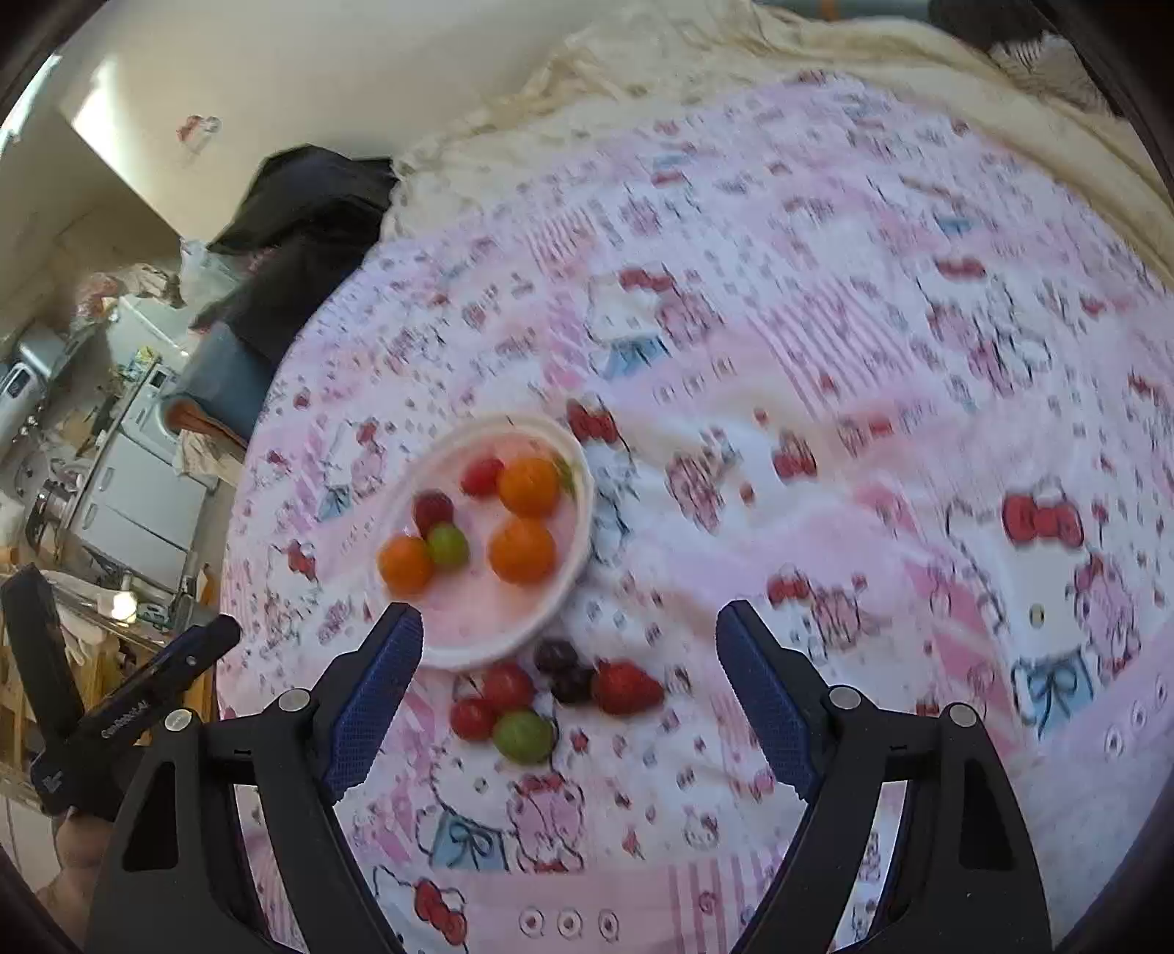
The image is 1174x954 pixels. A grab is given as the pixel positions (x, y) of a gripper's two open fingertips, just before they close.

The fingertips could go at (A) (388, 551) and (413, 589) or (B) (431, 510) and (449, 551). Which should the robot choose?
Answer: A

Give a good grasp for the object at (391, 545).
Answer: [[390, 534], [426, 594]]

